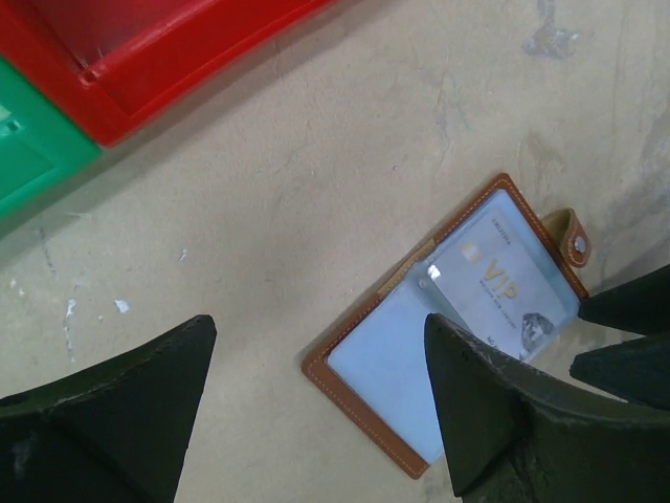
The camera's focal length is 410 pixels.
**Question:** camera to the surface at (64,324) distance pls
**Answer:** about 18.6 centimeters

**Question:** Looking at this photo, what's the depth of the surface at (242,429)?
**Answer:** about 21.5 centimeters

**Question:** what depth is the surface at (353,114) at
**Answer:** about 20.8 centimeters

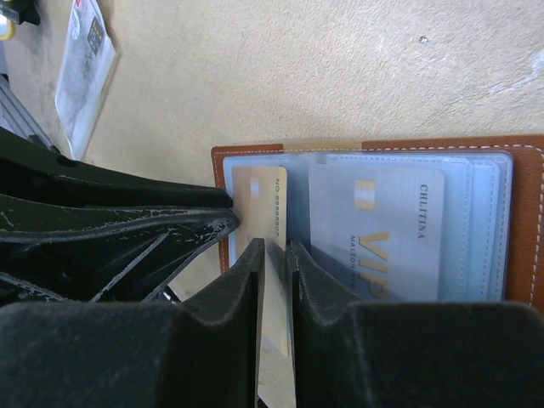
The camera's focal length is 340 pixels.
**Question:** camera to the surface at (194,218) distance pls
**Answer:** about 15.8 centimeters

**Question:** Looking at this photo, what's the depth of the surface at (272,291)?
**Answer:** about 16.1 centimeters

**Question:** what depth is the surface at (251,190) at
**Answer:** about 16.3 centimeters

